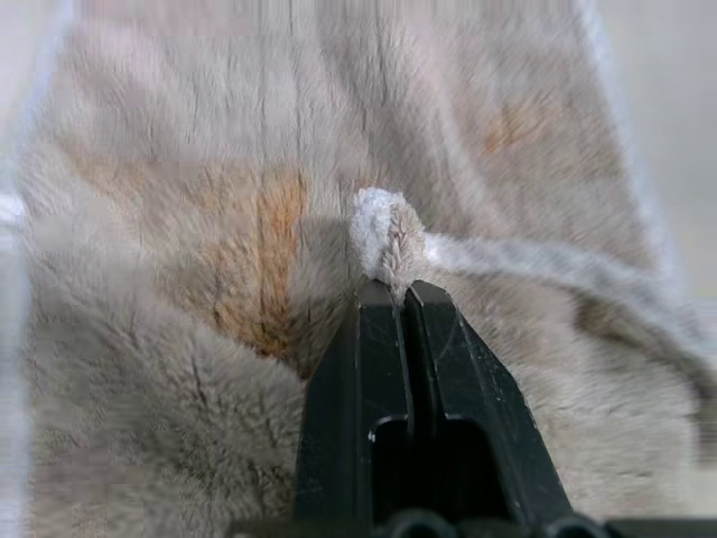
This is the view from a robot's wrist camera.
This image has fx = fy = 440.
**Work out whether the spot at pixel x=5, y=389 or the spot at pixel x=424, y=192 is the more distant one.**
The spot at pixel x=424, y=192.

**Work out whether the spot at pixel x=530, y=159 or the spot at pixel x=325, y=325 is the more distant one.**
The spot at pixel x=530, y=159.

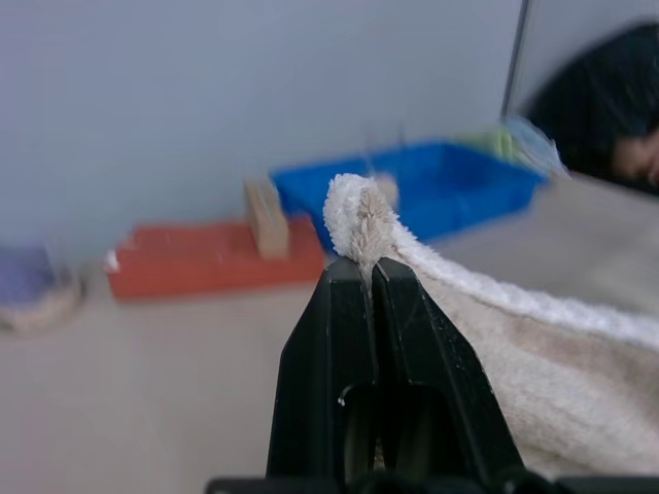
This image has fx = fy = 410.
**Work out whether the spot at pixel x=43, y=278 or the spot at pixel x=337, y=241 is the more distant one.**
The spot at pixel x=43, y=278.

**Work out whether the spot at pixel x=414, y=472 or the spot at pixel x=406, y=237 is the more distant one.**
The spot at pixel x=406, y=237.

